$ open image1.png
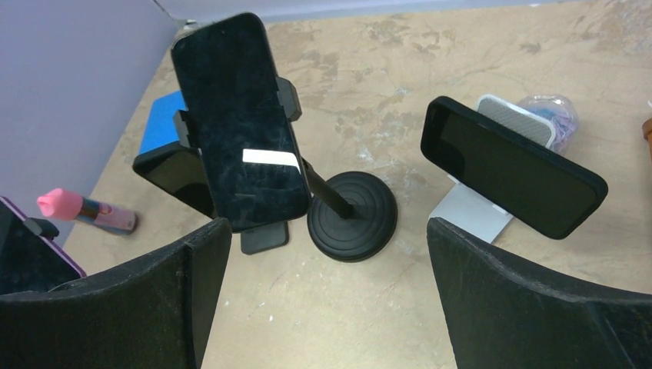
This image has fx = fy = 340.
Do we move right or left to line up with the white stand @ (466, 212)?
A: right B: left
A
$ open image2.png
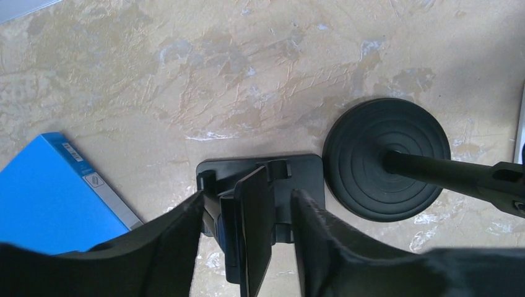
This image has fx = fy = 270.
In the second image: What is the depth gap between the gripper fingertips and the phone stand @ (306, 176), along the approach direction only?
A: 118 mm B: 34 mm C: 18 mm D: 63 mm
D
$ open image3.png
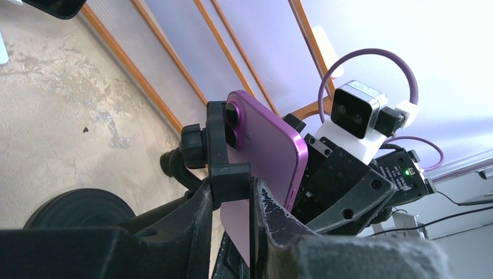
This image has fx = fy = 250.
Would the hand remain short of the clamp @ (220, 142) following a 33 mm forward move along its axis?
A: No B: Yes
A
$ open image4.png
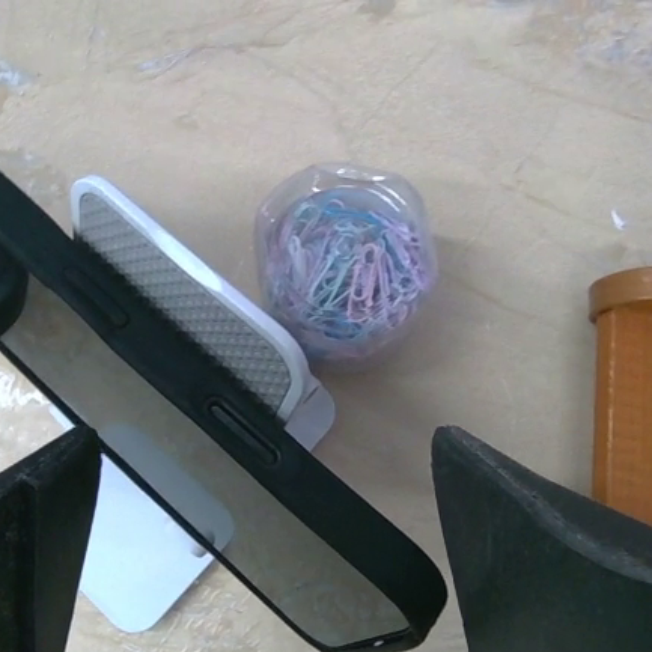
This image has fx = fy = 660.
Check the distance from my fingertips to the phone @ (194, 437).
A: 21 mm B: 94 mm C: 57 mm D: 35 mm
A
